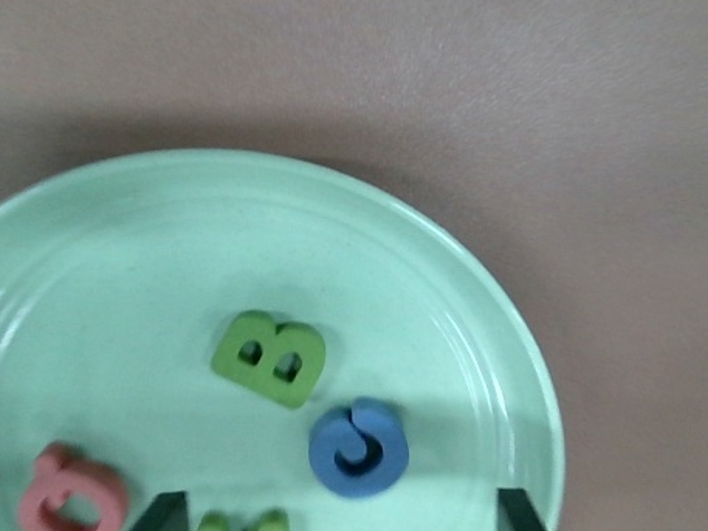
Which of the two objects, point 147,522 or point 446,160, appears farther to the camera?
point 446,160

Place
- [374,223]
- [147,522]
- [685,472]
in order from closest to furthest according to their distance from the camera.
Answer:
[147,522] < [374,223] < [685,472]

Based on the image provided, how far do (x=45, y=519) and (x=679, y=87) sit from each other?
23.3 cm

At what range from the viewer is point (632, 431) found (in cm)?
19.5

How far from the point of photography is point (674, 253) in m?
0.182

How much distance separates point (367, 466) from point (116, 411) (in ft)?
0.262

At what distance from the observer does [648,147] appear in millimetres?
174

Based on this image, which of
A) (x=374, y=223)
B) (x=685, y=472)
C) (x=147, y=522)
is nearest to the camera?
(x=147, y=522)

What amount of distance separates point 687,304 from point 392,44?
12.2 centimetres

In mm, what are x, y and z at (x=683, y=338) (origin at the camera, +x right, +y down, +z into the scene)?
(107, 24, 188)

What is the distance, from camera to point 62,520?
0.192 m

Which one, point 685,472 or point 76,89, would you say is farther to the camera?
point 685,472

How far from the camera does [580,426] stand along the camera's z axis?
7.67 inches

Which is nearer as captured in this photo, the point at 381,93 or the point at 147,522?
the point at 147,522

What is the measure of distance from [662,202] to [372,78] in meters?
0.095

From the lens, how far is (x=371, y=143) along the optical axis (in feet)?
0.570

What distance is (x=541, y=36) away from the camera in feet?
0.549

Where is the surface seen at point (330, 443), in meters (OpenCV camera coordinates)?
(-0.007, 0.055, 0.183)

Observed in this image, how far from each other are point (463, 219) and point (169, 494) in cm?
11.0

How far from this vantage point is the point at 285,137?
173 mm

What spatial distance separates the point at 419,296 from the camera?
0.177m

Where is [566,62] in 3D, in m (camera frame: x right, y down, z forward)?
(0.060, -0.058, 0.169)

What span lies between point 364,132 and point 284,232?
3.7 cm
